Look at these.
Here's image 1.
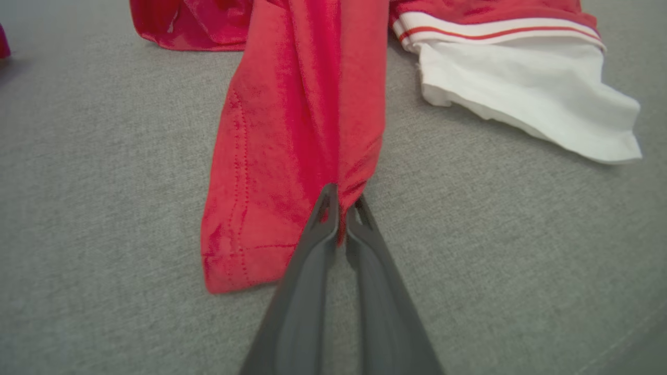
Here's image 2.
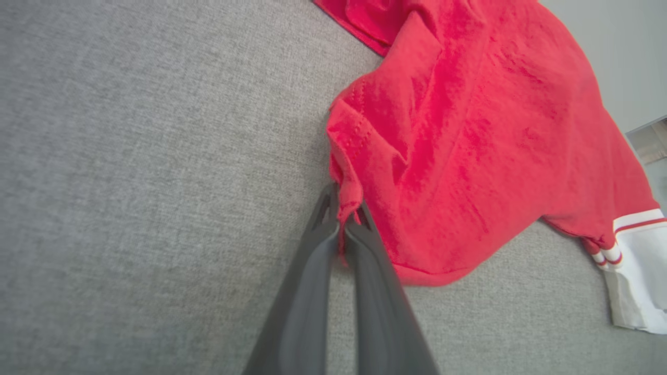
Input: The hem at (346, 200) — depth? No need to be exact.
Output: around 9cm
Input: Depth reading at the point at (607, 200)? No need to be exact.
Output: around 19cm
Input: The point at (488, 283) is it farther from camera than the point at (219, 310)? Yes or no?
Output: yes
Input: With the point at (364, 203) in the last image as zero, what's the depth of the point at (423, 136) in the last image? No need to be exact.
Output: around 5cm
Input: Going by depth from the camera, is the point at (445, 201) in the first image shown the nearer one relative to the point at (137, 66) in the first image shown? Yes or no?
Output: yes
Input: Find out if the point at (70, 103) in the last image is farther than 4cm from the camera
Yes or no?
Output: yes
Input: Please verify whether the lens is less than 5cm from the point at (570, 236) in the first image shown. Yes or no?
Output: no
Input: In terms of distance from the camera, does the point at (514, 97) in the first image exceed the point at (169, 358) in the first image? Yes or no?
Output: yes
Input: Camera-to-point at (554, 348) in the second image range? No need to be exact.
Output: around 15cm
